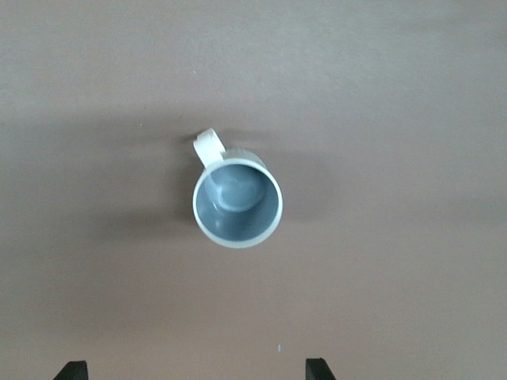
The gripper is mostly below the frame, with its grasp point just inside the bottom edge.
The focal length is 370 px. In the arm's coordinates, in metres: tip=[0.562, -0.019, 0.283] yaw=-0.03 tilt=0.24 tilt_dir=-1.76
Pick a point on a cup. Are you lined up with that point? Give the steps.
Cup: pixel (236, 195)
Spot straight below the gripper: (220, 197)
Error right in the picture ~ 0.019 m
Error up in the picture ~ 0.003 m
Picture right, in the arm's axes = (cos(yaw), sin(yaw)) = (cos(-0.03), sin(-0.03)) = (1.000, -0.030)
Picture up, in the arm's axes = (-sin(yaw), cos(yaw)) = (0.030, 1.000)
Move = error right * picture right + error up * picture up = 0.019 * (1.000, -0.030) + 0.003 * (0.030, 1.000) = (0.019, 0.002) m
Goal = tip + move = (0.562, -0.019) + (0.019, 0.002) = (0.581, -0.017) m
Length of the move = sqrt(0.019**2 + 0.002**2) = 0.019 m
Lined up (within 0.02 m)? 0.019 < 0.02, so yes
